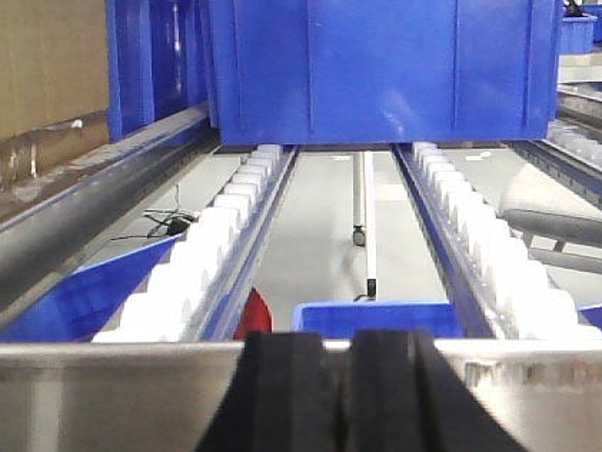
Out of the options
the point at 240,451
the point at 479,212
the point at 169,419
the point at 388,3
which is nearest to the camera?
the point at 240,451

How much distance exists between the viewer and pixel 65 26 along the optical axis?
0.480 metres

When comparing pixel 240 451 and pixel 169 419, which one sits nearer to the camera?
pixel 240 451

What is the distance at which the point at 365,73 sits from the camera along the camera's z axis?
653 millimetres

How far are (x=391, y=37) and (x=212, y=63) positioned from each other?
170 mm

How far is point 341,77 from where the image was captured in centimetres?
65.6

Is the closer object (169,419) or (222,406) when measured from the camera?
(222,406)

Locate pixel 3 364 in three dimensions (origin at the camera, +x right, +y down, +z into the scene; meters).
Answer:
(-0.074, 0.034, 0.184)

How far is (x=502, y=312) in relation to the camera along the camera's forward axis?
300 millimetres

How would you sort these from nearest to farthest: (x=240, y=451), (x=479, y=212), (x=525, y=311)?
1. (x=240, y=451)
2. (x=525, y=311)
3. (x=479, y=212)

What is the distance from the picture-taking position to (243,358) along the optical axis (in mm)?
104

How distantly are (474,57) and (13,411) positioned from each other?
21.83 inches

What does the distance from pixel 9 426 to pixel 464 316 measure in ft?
0.727

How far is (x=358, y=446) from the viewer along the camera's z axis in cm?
8.6

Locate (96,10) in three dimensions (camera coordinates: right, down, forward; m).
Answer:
(-0.157, -0.166, 0.542)

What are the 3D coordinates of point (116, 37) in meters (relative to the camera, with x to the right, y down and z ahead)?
(-0.159, -0.163, 0.610)

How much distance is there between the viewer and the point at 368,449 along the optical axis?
3.36 inches

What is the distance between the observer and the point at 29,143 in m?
0.446

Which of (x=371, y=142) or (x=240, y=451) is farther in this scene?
(x=371, y=142)

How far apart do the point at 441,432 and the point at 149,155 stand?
525 millimetres

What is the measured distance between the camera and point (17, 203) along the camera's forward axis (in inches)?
15.18

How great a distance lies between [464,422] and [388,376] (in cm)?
1.5
